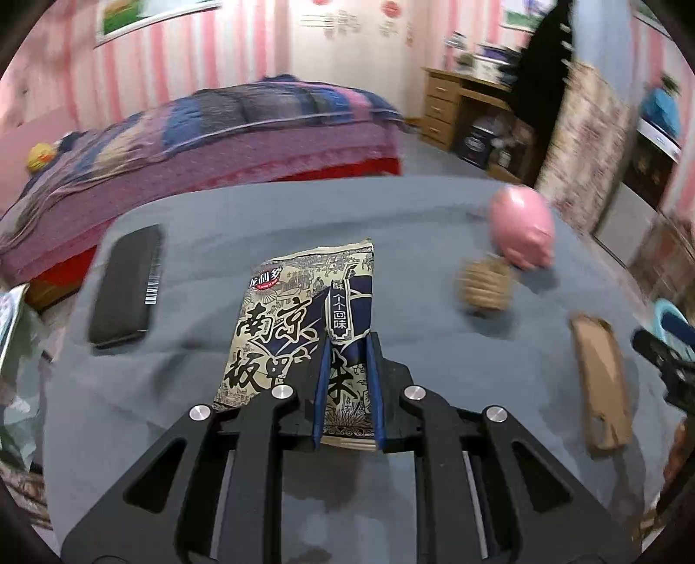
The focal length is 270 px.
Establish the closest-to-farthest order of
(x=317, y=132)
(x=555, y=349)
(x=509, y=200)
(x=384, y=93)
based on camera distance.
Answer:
(x=555, y=349), (x=509, y=200), (x=317, y=132), (x=384, y=93)

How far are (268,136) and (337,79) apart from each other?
67.71 inches

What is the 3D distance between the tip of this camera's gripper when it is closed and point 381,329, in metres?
0.077

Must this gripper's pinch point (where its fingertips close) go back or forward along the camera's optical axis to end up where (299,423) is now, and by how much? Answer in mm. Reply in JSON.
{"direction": "back", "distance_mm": 65}

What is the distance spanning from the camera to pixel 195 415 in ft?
0.193

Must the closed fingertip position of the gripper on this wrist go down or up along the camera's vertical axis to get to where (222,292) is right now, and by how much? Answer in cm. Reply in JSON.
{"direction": "up", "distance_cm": 2.1}

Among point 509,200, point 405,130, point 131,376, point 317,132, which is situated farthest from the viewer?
point 405,130

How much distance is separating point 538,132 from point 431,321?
1.722 meters

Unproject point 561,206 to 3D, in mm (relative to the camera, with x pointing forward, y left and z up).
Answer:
(912, -983, 321)

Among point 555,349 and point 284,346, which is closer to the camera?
point 284,346

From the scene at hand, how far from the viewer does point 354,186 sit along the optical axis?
344 millimetres

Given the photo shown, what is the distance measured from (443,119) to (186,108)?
1949 millimetres

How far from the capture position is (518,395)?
160mm

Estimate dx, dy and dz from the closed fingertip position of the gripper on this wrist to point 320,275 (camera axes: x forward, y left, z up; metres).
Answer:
(0.017, 0.014, 0.035)

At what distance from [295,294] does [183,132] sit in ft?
3.156

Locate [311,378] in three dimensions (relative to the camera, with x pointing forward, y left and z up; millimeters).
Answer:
(84, 12, -34)

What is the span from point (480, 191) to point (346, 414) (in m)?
0.383

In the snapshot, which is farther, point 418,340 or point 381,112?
point 381,112

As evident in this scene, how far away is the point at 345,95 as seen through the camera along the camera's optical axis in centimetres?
97.0

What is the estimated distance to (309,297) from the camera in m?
0.137

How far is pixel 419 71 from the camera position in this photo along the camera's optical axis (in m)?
2.230

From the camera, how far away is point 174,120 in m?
0.780

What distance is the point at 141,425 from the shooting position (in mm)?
129

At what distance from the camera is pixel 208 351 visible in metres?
0.178

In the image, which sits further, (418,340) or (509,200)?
(509,200)

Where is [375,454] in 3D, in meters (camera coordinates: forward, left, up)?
(0.137, -0.017, -0.109)

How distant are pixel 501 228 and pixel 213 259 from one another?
30.0cm
